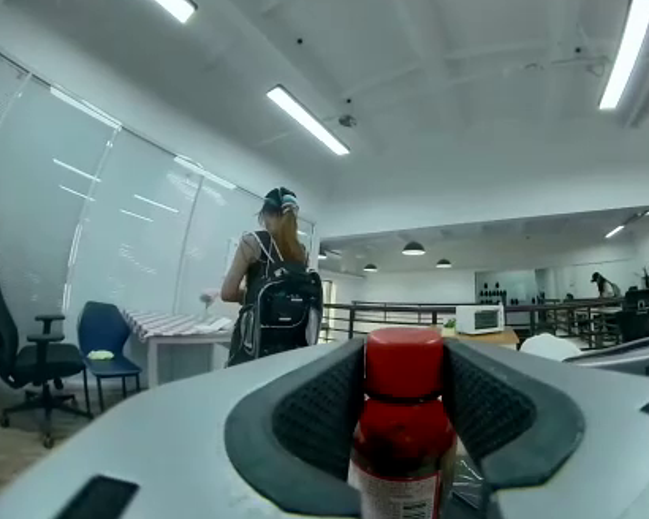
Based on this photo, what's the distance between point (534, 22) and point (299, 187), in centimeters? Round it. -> 393 cm
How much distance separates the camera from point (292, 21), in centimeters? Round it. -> 191 cm
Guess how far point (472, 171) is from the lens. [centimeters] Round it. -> 280 cm
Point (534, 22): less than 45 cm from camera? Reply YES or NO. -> NO
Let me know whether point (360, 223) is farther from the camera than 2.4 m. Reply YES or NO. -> YES
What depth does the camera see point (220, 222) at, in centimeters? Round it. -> 299 cm
